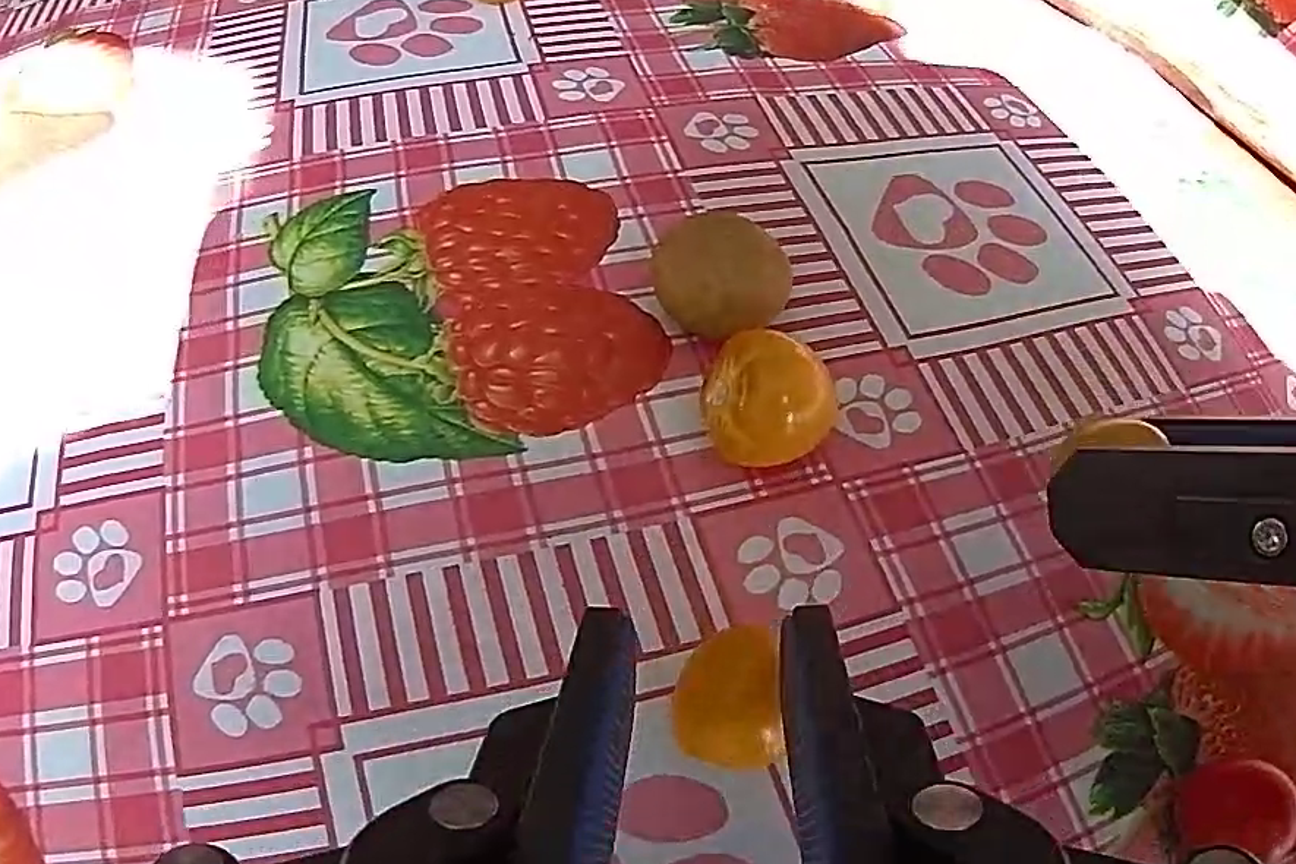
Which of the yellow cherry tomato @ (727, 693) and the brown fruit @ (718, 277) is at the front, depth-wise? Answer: The yellow cherry tomato.
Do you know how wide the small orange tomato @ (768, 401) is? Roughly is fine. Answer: About 2 cm.
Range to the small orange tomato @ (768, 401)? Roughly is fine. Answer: About 16 cm.
